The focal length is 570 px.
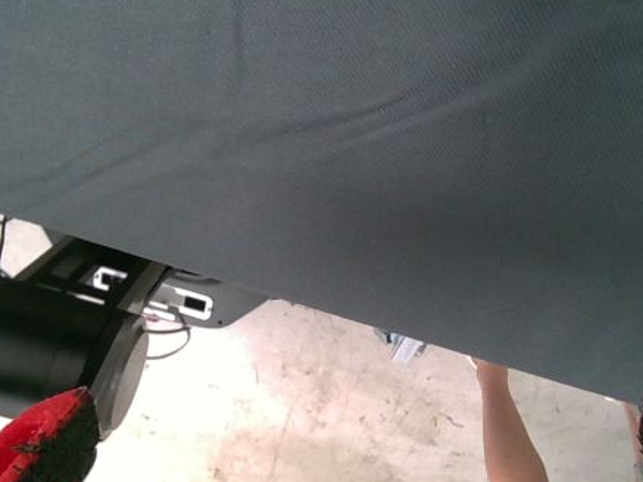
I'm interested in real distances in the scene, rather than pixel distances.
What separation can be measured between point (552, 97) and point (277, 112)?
8.1cm

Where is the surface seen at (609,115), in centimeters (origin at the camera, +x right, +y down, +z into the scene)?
(8.4, -3.6, 16.6)

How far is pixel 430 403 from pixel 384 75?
145.6cm

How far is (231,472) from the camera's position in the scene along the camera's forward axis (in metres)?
1.82

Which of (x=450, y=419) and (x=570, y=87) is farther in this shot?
(x=450, y=419)

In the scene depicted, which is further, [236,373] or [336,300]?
[236,373]

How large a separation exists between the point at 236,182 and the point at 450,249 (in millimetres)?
78

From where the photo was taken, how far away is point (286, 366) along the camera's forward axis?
1.49 m

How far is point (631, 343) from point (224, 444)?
1.69 meters

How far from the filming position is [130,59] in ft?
0.57

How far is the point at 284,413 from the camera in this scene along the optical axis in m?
1.61

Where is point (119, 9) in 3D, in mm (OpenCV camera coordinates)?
(-58, -66, 165)

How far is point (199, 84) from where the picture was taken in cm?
17.6

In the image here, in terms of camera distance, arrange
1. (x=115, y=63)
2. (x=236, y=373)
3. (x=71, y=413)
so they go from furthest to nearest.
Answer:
(x=236, y=373)
(x=115, y=63)
(x=71, y=413)

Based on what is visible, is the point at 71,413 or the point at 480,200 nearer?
the point at 71,413

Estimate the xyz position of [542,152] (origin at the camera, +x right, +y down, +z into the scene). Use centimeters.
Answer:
(6.8, -2.7, 17.5)

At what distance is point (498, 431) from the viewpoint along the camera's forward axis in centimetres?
100.8

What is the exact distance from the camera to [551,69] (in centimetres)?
16.1

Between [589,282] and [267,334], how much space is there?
1.27 m

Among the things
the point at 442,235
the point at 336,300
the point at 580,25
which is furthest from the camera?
the point at 336,300

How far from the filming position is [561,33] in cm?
15.5

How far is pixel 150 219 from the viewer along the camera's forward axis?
20.8 centimetres

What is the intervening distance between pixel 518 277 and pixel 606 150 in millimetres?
54
